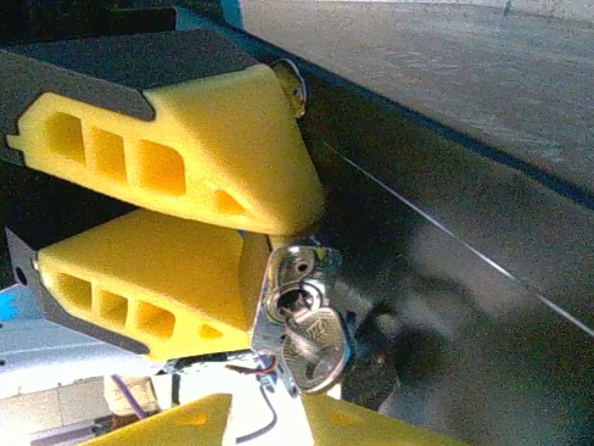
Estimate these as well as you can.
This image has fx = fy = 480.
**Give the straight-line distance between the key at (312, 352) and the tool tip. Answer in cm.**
1.5cm

